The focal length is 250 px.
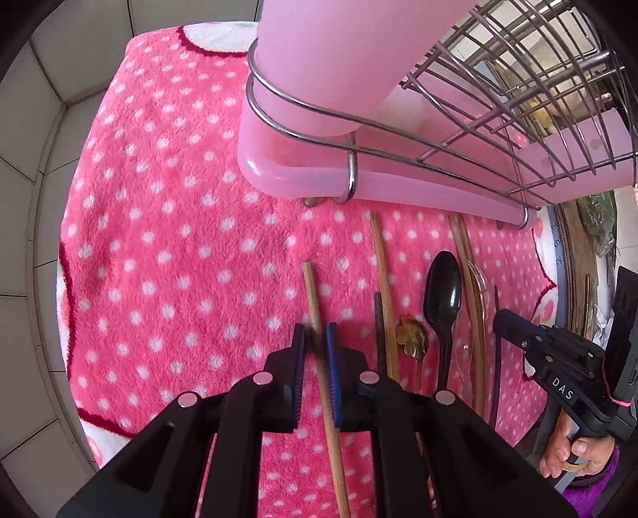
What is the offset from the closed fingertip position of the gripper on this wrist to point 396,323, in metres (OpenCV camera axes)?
(0.049, -0.002, 0.012)

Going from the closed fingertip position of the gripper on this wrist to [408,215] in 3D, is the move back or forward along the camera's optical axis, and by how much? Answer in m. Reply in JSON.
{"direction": "forward", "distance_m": 0.022}

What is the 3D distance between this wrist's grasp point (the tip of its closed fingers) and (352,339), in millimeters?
21

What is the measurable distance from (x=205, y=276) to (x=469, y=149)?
0.625 ft

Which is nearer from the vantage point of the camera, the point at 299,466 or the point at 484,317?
the point at 299,466

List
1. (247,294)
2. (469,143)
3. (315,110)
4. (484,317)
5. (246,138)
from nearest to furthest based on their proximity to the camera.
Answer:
(315,110)
(246,138)
(247,294)
(469,143)
(484,317)

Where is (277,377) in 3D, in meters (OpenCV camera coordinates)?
(-0.014, 0.039, 0.083)

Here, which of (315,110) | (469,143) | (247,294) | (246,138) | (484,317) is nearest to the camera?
(315,110)

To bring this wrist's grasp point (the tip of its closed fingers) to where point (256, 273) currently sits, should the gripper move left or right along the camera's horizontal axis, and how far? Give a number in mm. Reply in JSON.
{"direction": "left", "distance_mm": 29}

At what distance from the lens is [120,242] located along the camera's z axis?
9.9 cm

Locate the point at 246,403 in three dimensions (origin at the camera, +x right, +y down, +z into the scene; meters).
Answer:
(-0.022, 0.041, 0.066)

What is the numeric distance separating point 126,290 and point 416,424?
141mm

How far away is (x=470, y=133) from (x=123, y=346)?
18.9cm

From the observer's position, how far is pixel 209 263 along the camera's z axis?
0.374 ft

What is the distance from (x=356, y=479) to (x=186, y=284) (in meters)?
0.167

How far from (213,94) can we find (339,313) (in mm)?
158

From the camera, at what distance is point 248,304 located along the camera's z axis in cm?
11.8

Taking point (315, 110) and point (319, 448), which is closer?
point (315, 110)

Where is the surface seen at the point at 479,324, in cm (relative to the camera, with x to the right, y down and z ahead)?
(12.9, 4.3, 16.0)

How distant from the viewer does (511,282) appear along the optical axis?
0.186 metres

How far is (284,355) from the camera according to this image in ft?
0.315

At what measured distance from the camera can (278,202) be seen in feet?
0.424

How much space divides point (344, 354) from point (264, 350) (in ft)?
0.146

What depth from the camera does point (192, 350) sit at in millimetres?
106

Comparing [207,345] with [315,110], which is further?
[207,345]

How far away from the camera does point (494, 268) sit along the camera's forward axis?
178 mm

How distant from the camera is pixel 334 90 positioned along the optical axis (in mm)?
67
